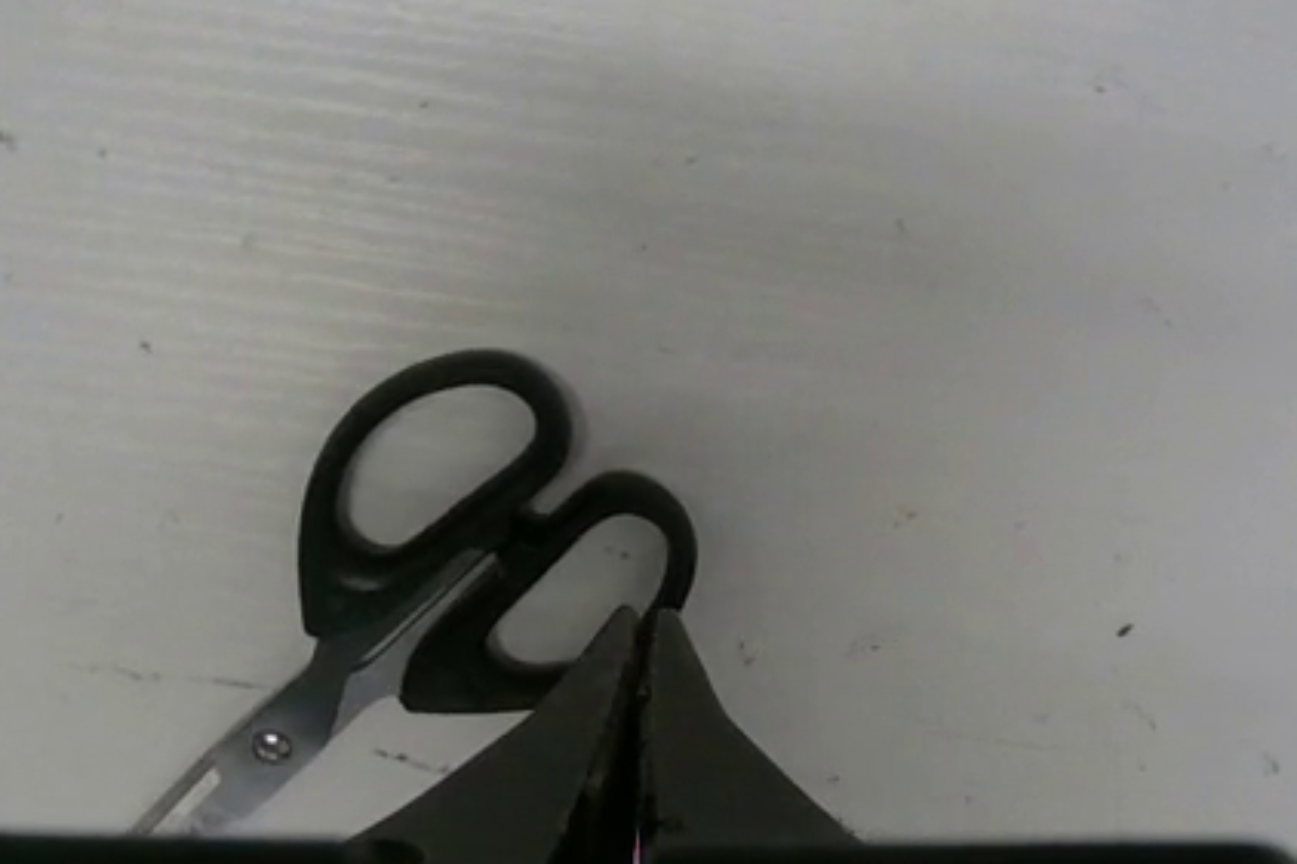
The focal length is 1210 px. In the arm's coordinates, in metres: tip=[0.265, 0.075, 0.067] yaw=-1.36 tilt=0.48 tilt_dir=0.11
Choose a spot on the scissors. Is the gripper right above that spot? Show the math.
Scissors: pixel (404, 613)
Spot straight below the gripper: (641, 476)
Gap right in the image ≈ -0.041 m
Gap up in the image ≈ -0.025 m
Image right, in the arm's axes = (cos(yaw), sin(yaw)) = (cos(-1.36), sin(-1.36)) = (0.209, -0.978)
Image up, in the arm's axes = (-sin(yaw), cos(yaw)) = (0.978, 0.209)
Move = gap right × image right + gap up × image up = -0.041 × (0.209, -0.978) + (-0.025) × (0.978, 0.209) = (-0.033, 0.035) m
New position = tip + move = (0.265, 0.075) + (-0.033, 0.035) = (0.232, 0.110) m
Distance to move = √((-0.033)² + 0.035²) = 0.048 m
Lined up (within 0.02 m)? 0.048 ≥ 0.02, so no
